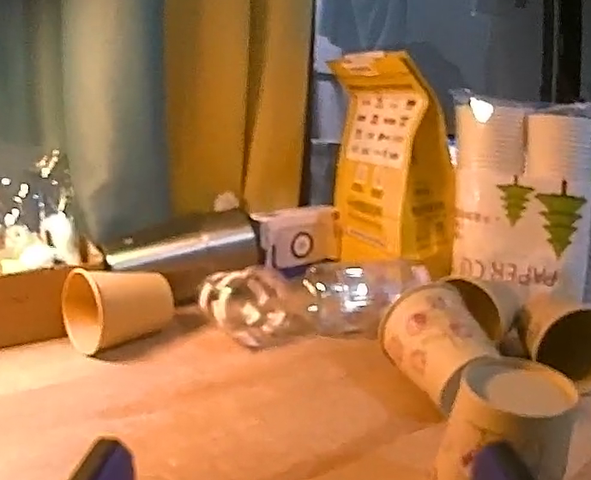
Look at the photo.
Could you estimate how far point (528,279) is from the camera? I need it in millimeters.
476 mm.
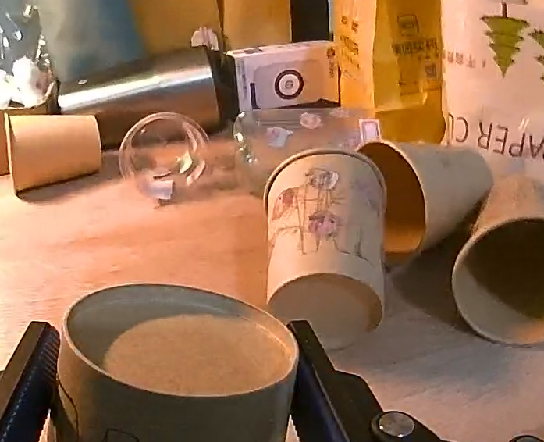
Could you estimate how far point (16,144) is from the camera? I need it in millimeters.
336 mm.
